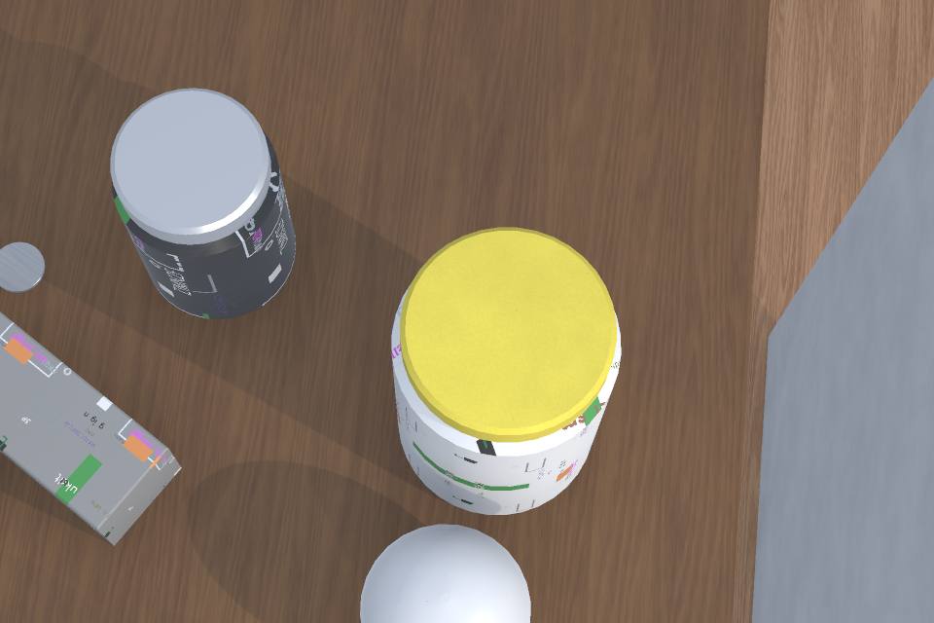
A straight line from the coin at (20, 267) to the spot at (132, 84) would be 9.8 cm long.
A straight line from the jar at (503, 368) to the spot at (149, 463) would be 16.9 cm long.
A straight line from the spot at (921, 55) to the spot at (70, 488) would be 135.6 cm long.
